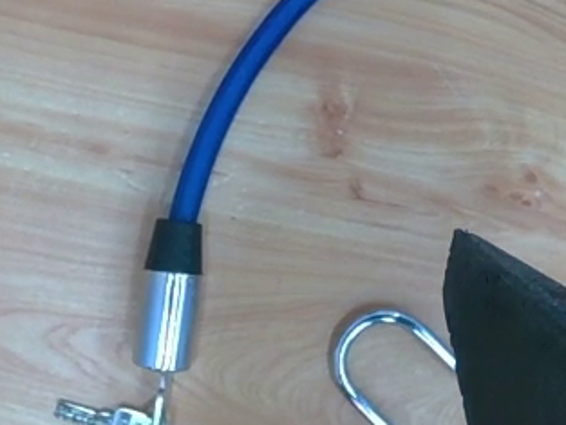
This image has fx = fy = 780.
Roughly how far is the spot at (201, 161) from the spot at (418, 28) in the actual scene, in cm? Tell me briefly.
Around 11.6 cm.
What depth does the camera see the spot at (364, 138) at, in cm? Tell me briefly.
Estimated at 34.7 cm.
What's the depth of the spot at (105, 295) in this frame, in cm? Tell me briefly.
Somewhere near 33.4 cm.
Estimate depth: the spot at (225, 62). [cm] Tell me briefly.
Close to 34.1 cm.
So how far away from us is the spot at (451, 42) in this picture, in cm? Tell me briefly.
Approximately 35.2 cm.
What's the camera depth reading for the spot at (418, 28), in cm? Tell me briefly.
Close to 35.0 cm.
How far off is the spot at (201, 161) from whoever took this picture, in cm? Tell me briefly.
Roughly 32.4 cm from the viewpoint.
